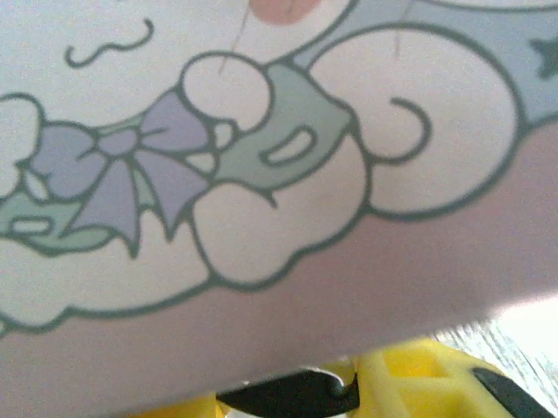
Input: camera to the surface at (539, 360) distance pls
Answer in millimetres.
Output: Approximately 108 mm
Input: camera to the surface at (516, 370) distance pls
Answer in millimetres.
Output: Approximately 109 mm
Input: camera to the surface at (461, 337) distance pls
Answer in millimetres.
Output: Approximately 110 mm
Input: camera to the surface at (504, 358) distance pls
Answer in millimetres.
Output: Approximately 109 mm
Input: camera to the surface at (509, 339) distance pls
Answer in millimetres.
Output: Approximately 109 mm
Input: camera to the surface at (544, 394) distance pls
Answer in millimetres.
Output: Approximately 107 mm
